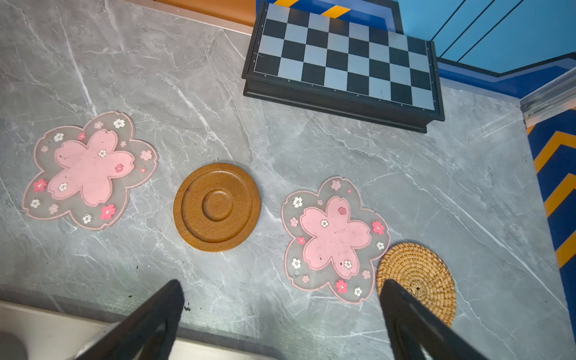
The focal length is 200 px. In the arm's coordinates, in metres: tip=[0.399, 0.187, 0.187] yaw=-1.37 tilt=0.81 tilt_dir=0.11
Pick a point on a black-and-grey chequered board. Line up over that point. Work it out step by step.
Black-and-grey chequered board: at (315, 49)
Spot straight below the gripper: (266, 265)
Offset right in the image ≈ 0.073 m
Offset up in the image ≈ 0.303 m
Image right, in the arm's axes = (cos(yaw), sin(yaw)) = (cos(-1.37), sin(-1.37)) = (0.199, -0.980)
Image up, in the arm's axes = (-sin(yaw), cos(yaw)) = (0.980, 0.199)
Move = offset right × image right + offset up × image up = 0.073 × (0.199, -0.980) + 0.303 × (0.980, 0.199) = (0.311, -0.011) m
New position = tip + move = (0.399, 0.187) + (0.311, -0.011) = (0.710, 0.176) m
Length of the move = √(0.311² + (-0.011)²) = 0.311 m
Lined up before the move (within 0.02 m)? 0.311 ≥ 0.02, so no
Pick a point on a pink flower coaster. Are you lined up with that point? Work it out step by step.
Pink flower coaster: at (93, 163)
Spot straight below the gripper: (266, 265)
Offset right in the image ≈ -0.233 m
Offset up in the image ≈ 0.123 m
Image right, in the arm's axes = (cos(yaw), sin(yaw)) = (cos(-1.37), sin(-1.37)) = (0.199, -0.980)
Image up, in the arm's axes = (-sin(yaw), cos(yaw)) = (0.980, 0.199)
Move = offset right × image right + offset up × image up = -0.233 × (0.199, -0.980) + 0.123 × (0.980, 0.199) = (0.074, 0.253) m
New position = tip + move = (0.399, 0.187) + (0.074, 0.253) = (0.473, 0.440) m
Length of the move = √(0.074² + 0.253²) = 0.264 m
Lined up (within 0.02 m)? 0.264 ≥ 0.02, so no
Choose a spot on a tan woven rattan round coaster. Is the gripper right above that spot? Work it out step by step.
Tan woven rattan round coaster: at (411, 264)
Spot straight below the gripper: (266, 265)
Offset right in the image ≈ 0.195 m
Offset up in the image ≈ -0.002 m
Image right, in the arm's axes = (cos(yaw), sin(yaw)) = (cos(-1.37), sin(-1.37)) = (0.199, -0.980)
Image up, in the arm's axes = (-sin(yaw), cos(yaw)) = (0.980, 0.199)
Move = offset right × image right + offset up × image up = 0.195 × (0.199, -0.980) + (-0.002) × (0.980, 0.199) = (0.037, -0.191) m
New position = tip + move = (0.399, 0.187) + (0.037, -0.191) = (0.436, -0.004) m
Length of the move = √(0.037² + (-0.191)²) = 0.195 m
Lined up (within 0.02 m)? 0.195 ≥ 0.02, so no
